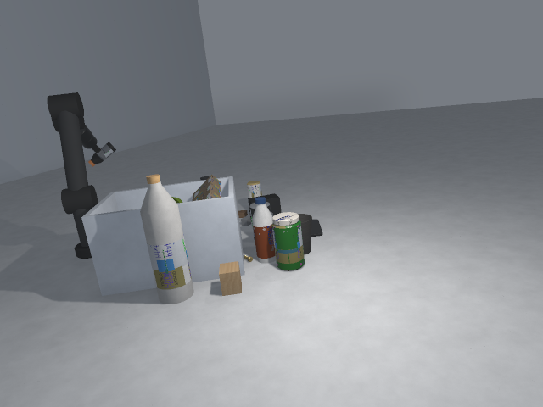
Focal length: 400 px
Of the block seen at (230, 278) and the point at (417, 231), the one with the larger depth is the point at (417, 231).
Of the point at (445, 157) and the point at (246, 298), the one with the larger depth is the point at (445, 157).
The distance from the point at (102, 381) to the block seen at (230, 278) is 35.0cm.
The estimated depth of the bottle seen at (165, 244) from the camera is 93.0cm.
